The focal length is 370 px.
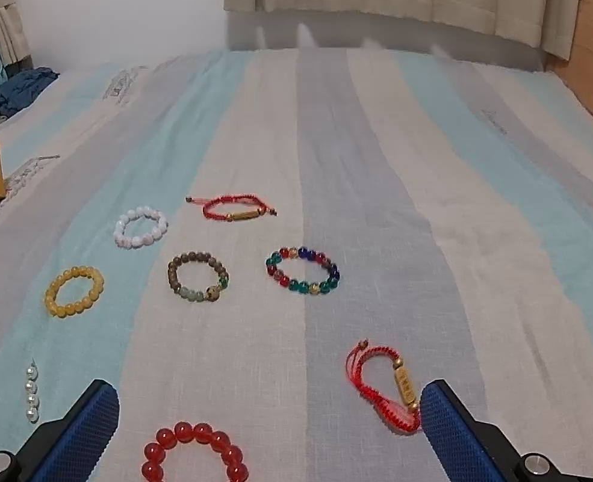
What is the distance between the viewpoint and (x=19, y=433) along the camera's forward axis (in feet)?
0.66

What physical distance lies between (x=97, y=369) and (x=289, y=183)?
0.33 metres

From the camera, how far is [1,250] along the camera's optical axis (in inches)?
14.71

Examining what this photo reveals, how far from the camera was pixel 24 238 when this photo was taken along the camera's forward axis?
39.4cm

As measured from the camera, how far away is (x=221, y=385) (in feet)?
0.84

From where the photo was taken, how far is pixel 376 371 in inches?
10.53

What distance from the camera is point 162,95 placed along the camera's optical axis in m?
0.87

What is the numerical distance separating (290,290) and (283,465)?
158 millimetres

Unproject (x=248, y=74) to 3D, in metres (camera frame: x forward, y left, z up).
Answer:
(0.952, 0.125, 0.466)

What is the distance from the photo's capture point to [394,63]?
102.6cm

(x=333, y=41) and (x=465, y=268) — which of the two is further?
(x=333, y=41)

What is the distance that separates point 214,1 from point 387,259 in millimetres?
1145

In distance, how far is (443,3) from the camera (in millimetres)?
966

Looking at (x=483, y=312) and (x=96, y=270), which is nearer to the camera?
(x=483, y=312)

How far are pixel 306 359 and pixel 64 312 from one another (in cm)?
23.2

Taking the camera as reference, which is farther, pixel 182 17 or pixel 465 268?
pixel 182 17

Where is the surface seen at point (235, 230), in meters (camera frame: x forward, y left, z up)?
(0.399, 0.066, 0.012)

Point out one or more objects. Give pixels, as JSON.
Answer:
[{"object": "red cord bracelet", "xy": [388, 387]}, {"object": "red bead bracelet", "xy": [196, 475]}]
